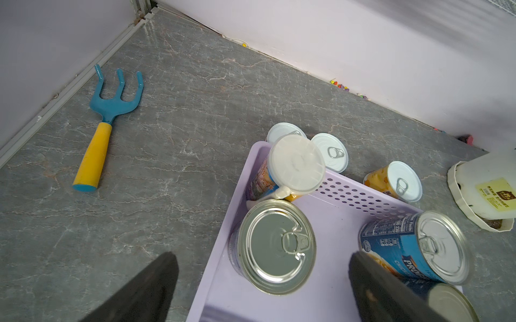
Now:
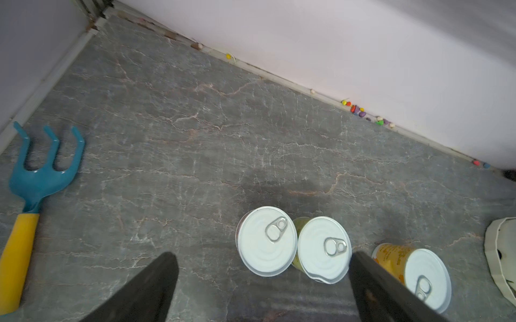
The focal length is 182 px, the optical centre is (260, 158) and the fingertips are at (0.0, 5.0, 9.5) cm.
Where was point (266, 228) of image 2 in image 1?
[286, 136]
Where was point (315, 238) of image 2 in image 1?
[320, 146]
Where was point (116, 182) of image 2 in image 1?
[167, 114]
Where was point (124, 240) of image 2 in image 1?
[175, 152]
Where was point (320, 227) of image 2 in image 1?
[323, 140]
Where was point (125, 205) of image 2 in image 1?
[175, 129]
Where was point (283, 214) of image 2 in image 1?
[297, 129]
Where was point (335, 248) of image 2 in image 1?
[336, 154]
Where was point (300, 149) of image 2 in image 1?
[302, 106]
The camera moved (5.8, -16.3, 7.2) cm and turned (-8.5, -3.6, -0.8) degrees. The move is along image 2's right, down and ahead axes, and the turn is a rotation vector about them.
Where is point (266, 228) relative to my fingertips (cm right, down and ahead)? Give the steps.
Match in image 1: (286, 136)
Lens distortion: small
Corrected for the turn = (286, 136) rotated by (8.5, 3.6, 0.8) degrees = (299, 108)
Disparity in y = 108 - 228 = -120 px
Pixels from centre = 108 - 158 = -50 px
Depth = (focal length * move down - pixels from centre * move ahead) / disparity = (182 * (-16.3) - (-50) * 7.2) / (-120) = (-2966.6 - (-360)) / (-120) = -2606.6 / (-120) = 21.7 cm
Right of the camera ~ 0.7 cm
Down from the camera ~ 7.9 cm
From the fingertips = (right, down, depth) - fingertips = (0.7, 7.9, 21.7) - (0.0, 5.0, 9.5) = (0.7, 2.9, 12.2) cm
Between the fingers? no
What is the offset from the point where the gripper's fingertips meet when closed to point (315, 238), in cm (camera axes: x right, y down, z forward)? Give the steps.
Match in image 1: (320, 146)
Lens distortion: small
Corrected for the turn = (320, 146) rotated by (8.5, 3.6, 0.8) degrees = (335, 119)
Disparity in y = 119 - 238 = -119 px
Pixels from centre = 119 - 158 = -39 px
Depth = (focal length * move down - pixels from centre * move ahead) / disparity = (182 * (-16.3) - (-39) * 7.2) / (-119) = (-2966.6 - (-280.8)) / (-119) = -2685.8 / (-119) = 22.6 cm
Right of the camera ~ 6.8 cm
Down from the camera ~ 9.3 cm
From the fingertips = (right, down, depth) - fingertips = (6.8, 9.3, 22.6) - (0.0, 5.0, 9.5) = (6.8, 4.3, 13.1) cm
Between the fingers? no
